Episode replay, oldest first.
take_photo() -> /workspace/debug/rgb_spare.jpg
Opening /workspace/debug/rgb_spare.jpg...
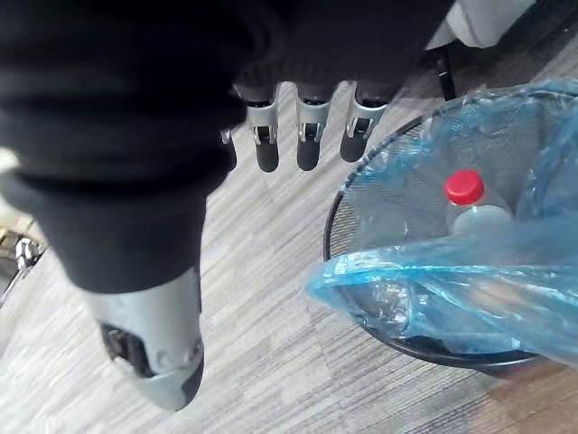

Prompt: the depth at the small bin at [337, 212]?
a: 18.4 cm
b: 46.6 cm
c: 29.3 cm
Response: c

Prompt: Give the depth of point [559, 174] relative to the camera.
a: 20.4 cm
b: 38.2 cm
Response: a

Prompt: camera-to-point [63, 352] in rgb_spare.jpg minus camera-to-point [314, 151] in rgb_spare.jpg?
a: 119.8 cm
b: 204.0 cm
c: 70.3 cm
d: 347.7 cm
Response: a

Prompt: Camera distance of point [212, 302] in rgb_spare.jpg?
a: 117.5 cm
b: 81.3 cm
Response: b

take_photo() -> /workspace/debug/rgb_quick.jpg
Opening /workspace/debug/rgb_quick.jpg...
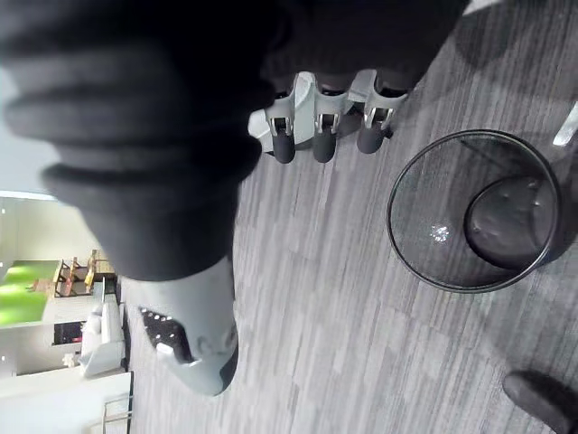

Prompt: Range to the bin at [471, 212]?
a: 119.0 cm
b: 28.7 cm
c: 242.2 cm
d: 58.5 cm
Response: d

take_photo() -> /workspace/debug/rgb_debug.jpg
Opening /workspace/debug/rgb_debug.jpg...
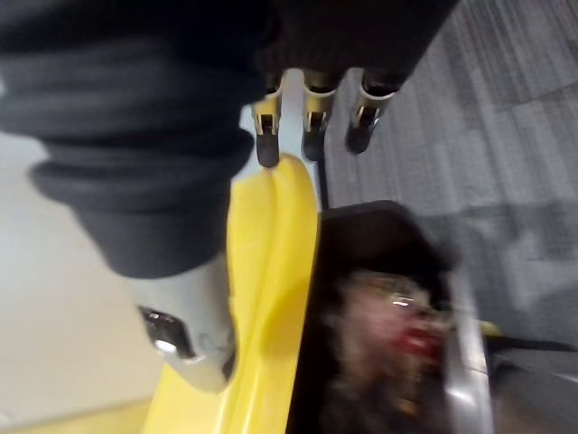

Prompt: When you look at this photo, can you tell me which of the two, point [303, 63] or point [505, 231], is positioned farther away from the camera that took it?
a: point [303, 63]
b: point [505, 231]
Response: b

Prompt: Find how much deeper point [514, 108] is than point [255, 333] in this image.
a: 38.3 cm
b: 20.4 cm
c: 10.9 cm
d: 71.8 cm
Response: a

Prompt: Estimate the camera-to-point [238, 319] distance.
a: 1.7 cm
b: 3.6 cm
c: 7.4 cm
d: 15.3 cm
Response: d

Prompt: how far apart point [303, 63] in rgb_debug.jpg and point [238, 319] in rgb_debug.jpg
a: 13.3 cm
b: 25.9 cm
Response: a

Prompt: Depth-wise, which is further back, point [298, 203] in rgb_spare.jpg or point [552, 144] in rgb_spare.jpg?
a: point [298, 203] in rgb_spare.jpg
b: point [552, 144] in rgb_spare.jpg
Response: a

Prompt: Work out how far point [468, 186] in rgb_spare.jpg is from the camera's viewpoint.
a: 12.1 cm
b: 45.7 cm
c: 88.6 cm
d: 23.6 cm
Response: d

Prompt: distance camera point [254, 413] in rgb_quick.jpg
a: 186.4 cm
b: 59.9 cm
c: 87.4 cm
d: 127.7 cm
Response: d

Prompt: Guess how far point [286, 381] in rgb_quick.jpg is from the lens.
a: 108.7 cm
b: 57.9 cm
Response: a

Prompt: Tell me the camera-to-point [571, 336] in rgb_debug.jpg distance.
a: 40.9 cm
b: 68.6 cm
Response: a

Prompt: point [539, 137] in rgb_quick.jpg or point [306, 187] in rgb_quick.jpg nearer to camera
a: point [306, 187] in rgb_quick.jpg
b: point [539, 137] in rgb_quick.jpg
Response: b

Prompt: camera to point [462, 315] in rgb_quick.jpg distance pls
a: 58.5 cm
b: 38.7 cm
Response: a

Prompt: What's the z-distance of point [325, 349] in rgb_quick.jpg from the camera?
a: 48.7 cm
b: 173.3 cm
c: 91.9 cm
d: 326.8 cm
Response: c

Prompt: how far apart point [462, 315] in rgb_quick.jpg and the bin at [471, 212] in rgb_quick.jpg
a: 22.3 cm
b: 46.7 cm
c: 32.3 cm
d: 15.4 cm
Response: a

